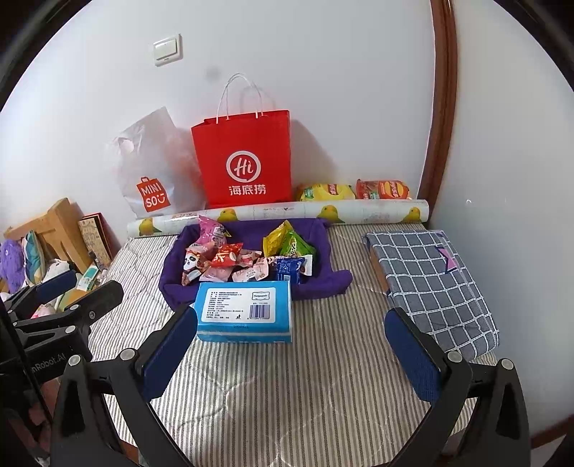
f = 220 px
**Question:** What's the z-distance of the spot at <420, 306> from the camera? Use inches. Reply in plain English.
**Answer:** The distance between the lens and the spot at <420, 306> is 13.0 inches.

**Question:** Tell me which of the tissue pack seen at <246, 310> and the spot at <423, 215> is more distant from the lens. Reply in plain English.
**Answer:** Out of the tissue pack seen at <246, 310> and the spot at <423, 215>, the one further from the camera is the spot at <423, 215>.

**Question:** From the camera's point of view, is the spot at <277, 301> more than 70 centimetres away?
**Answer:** no

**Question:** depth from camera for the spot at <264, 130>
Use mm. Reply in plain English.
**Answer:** Measured from the camera, the spot at <264, 130> is 441 millimetres away.

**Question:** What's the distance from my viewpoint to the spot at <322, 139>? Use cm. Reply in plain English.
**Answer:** The spot at <322, 139> lies at roughly 57.6 centimetres from the camera.

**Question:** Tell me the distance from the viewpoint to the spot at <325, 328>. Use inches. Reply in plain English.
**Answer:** In this image, the depth of the spot at <325, 328> is roughly 13.8 inches.

